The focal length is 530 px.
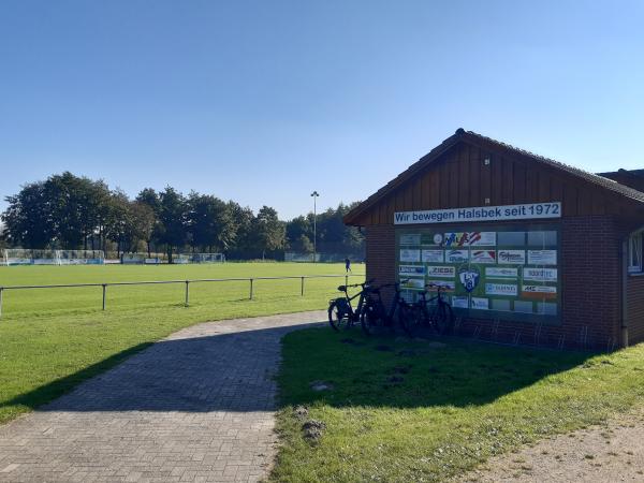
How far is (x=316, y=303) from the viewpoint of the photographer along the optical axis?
19859 mm

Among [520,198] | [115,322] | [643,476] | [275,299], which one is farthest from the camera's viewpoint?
[275,299]

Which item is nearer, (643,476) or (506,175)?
(643,476)

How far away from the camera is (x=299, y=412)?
622 centimetres

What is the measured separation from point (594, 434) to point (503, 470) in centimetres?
152

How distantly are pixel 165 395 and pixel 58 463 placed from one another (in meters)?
2.32

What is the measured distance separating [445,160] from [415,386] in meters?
6.37

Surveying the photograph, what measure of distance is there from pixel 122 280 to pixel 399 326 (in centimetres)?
2721

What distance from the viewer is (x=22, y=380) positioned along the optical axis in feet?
25.4

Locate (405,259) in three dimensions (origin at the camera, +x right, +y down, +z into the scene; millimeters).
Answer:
(2036, 433, 12914)

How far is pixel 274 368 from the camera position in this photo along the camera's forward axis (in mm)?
8758

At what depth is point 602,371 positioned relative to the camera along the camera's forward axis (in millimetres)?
8062

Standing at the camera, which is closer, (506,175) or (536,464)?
(536,464)

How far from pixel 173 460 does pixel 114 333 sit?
815 centimetres

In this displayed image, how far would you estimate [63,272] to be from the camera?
48.3 meters

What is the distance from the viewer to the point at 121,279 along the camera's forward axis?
36.3 metres

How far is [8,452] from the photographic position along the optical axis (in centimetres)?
505

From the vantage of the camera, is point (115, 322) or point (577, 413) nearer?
point (577, 413)

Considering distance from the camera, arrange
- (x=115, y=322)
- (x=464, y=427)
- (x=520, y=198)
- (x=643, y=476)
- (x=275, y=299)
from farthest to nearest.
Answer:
(x=275, y=299)
(x=115, y=322)
(x=520, y=198)
(x=464, y=427)
(x=643, y=476)

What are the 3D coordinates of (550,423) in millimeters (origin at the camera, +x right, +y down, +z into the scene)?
(2466, 1967, 5703)

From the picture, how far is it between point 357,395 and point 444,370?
194 cm

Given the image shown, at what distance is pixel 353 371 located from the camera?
27.2 feet

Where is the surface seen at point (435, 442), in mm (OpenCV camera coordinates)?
(1102, 1958, 5133)
